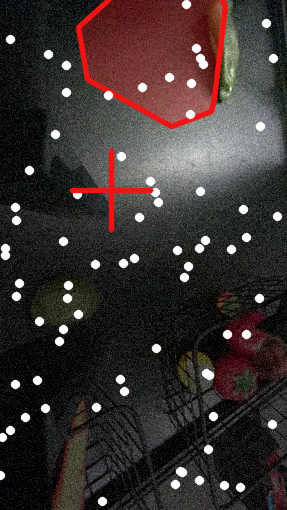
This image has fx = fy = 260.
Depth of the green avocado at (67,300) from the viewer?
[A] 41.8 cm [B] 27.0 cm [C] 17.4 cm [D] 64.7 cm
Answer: B
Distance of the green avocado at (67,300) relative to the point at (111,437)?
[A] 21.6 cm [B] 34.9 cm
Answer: A
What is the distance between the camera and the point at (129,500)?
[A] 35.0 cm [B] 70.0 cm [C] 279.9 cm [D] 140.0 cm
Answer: A
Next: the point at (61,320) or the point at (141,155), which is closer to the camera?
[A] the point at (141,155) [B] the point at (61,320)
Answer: B
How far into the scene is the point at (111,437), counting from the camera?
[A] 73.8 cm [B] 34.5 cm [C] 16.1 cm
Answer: B
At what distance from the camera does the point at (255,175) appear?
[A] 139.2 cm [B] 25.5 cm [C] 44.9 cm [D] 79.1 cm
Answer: C
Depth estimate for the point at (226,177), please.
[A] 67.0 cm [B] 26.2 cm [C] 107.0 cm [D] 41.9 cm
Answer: D
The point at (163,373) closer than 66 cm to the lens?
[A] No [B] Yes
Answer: B
